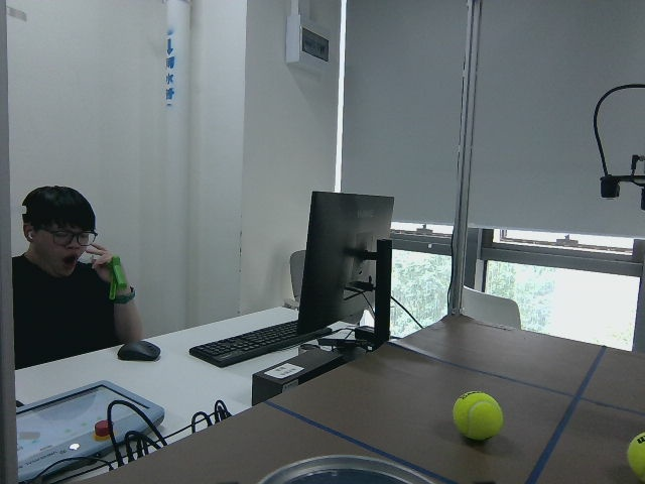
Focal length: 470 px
**Question:** Let's figure out how wide the yellow-green tennis ball located at <478, 415> is. Measure in cm. Reply in plain English.
**Answer:** roughly 6.8 cm

**Question:** distance camera the yellow-green tennis ball located at <478, 415>
Measure in cm. Reply in plain English.
**Answer:** 65.3 cm.

